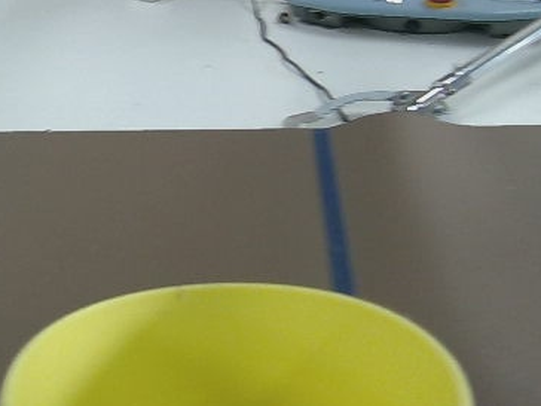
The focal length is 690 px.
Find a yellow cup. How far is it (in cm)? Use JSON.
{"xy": [226, 390], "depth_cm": 14.2}
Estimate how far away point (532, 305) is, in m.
0.30
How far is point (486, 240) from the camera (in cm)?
33.4
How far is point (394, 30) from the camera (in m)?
0.72
